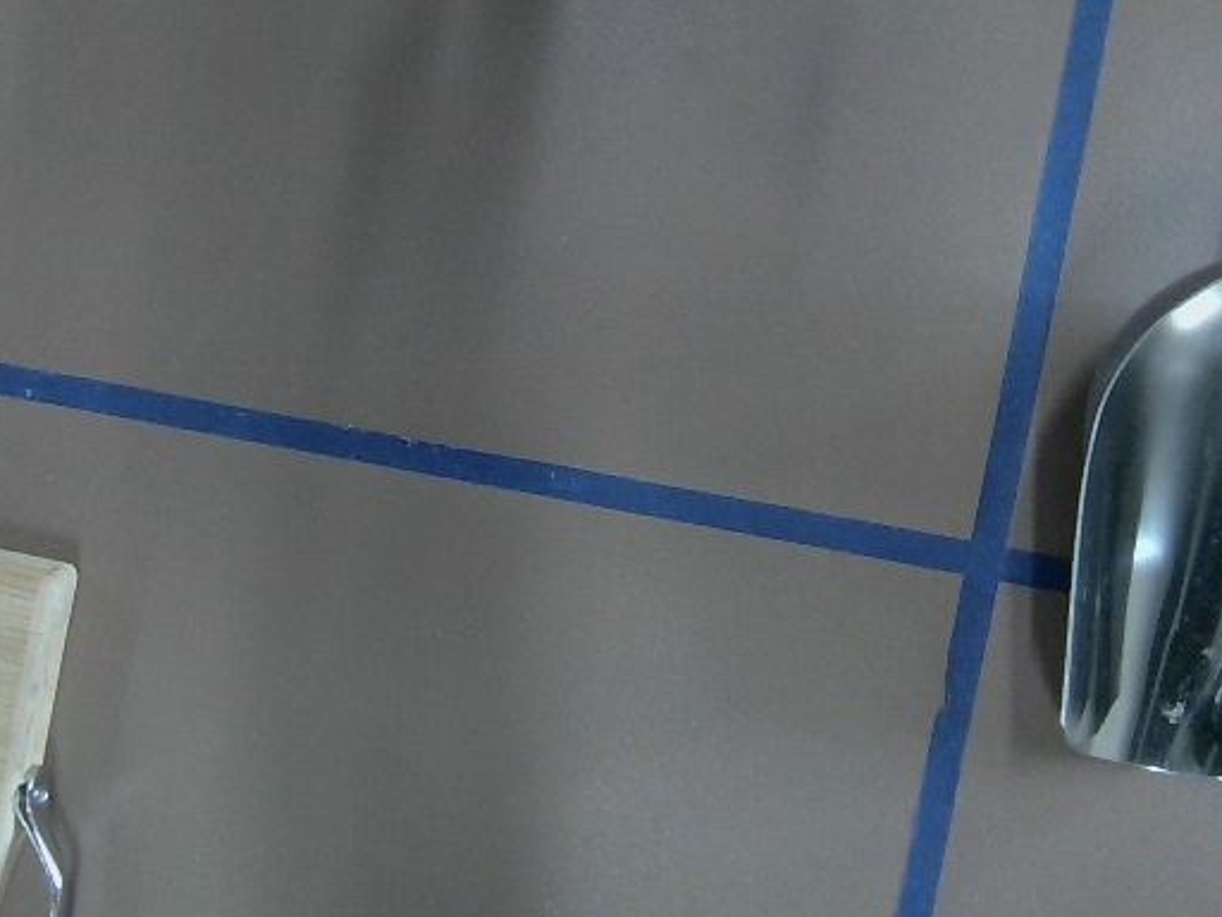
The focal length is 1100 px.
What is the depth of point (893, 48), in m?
0.316
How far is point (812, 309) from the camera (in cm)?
32.0
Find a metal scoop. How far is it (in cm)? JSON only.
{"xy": [1161, 559], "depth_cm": 29.4}
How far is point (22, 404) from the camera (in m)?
0.340
